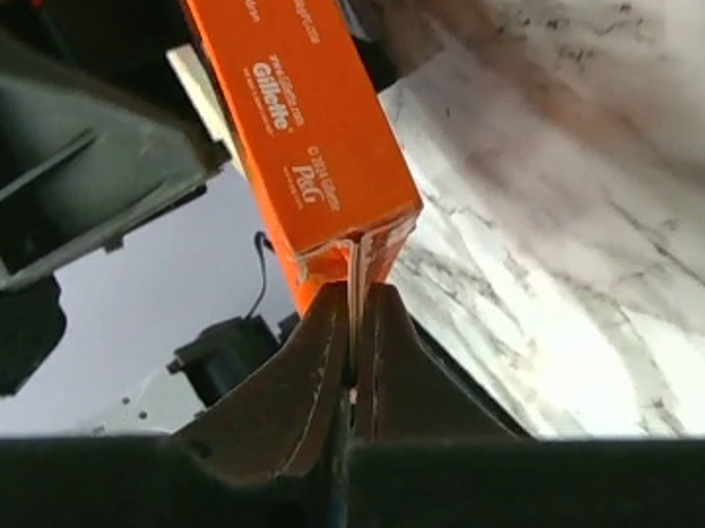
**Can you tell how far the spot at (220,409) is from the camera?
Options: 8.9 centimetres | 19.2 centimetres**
8.9 centimetres

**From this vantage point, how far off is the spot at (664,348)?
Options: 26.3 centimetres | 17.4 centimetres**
17.4 centimetres

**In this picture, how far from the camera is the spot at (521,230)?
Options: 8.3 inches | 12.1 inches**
8.3 inches

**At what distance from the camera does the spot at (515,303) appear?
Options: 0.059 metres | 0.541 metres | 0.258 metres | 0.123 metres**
0.258 metres

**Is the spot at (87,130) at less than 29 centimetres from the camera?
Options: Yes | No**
Yes

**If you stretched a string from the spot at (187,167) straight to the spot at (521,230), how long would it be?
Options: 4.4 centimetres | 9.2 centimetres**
9.2 centimetres

